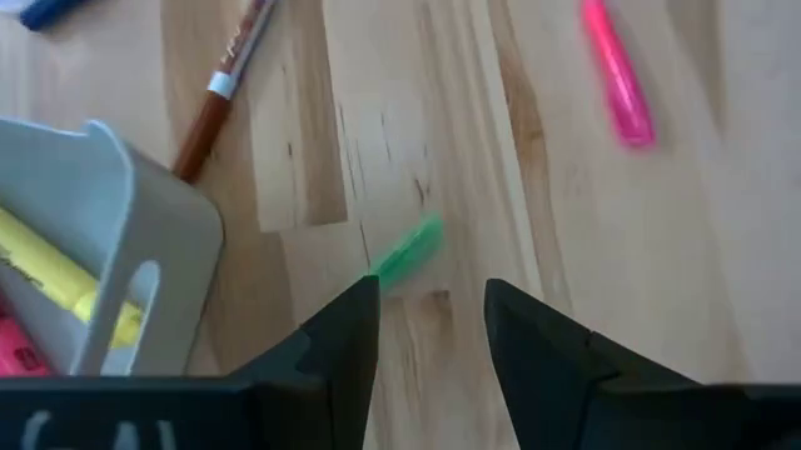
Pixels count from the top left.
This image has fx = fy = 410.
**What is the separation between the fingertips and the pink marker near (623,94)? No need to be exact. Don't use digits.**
Sixteen centimetres

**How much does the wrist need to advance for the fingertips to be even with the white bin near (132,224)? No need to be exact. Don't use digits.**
Two centimetres

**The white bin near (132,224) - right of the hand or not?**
No

